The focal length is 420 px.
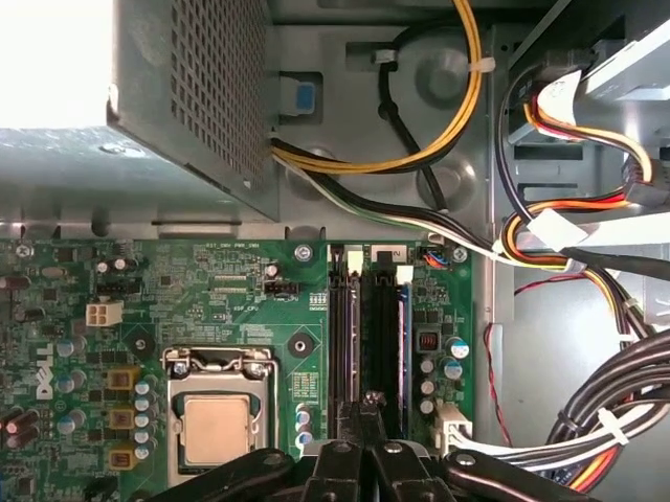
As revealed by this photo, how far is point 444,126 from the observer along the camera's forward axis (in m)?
0.204

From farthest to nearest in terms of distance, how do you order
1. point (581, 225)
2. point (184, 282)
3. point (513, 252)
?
point (184, 282) → point (513, 252) → point (581, 225)

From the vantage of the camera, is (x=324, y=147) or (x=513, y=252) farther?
(x=324, y=147)

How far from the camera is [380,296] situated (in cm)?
18.3

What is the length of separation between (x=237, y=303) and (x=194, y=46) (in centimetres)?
13.0

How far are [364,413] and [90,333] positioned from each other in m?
0.135

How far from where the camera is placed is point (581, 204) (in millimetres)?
141

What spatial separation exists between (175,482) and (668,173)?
0.226 metres

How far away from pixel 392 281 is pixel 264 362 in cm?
7.0

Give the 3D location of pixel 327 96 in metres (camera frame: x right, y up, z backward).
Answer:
(-0.003, 0.079, -0.205)

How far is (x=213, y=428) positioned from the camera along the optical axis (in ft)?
0.617

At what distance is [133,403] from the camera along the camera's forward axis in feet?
0.630

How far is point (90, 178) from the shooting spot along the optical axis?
3.54 inches

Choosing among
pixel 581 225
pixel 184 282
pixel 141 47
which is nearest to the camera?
pixel 141 47

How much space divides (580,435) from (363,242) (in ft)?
0.368

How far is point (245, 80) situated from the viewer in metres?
0.132

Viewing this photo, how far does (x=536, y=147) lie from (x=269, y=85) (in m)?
0.128

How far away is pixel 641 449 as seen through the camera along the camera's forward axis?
21.4cm

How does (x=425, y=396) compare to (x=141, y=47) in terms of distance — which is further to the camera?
(x=425, y=396)

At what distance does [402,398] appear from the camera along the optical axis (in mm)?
174

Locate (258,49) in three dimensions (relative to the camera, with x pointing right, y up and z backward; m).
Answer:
(-0.028, 0.076, -0.152)

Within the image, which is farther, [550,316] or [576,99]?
[550,316]

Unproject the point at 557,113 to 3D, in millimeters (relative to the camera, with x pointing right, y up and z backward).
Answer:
(75, 48, -138)
